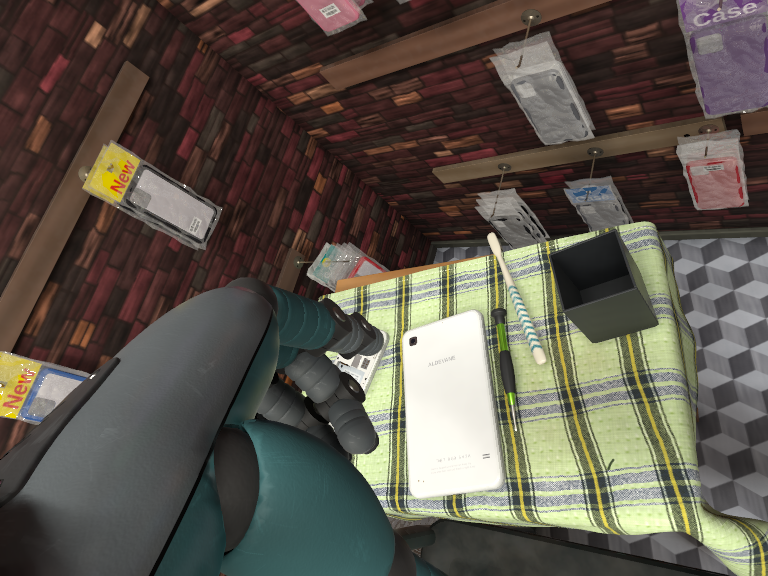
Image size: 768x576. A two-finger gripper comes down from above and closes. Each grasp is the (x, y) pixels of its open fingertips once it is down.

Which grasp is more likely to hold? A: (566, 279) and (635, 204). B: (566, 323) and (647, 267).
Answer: B

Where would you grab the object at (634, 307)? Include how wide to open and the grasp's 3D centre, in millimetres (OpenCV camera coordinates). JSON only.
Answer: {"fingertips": [[555, 299], [649, 268]], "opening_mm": 82, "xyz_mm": [192, -3, 452]}

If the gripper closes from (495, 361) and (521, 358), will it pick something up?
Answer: Yes

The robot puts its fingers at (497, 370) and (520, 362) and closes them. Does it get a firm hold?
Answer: Yes

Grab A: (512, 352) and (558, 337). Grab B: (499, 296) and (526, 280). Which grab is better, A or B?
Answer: B

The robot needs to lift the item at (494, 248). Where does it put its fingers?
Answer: [[502, 300], [529, 286]]

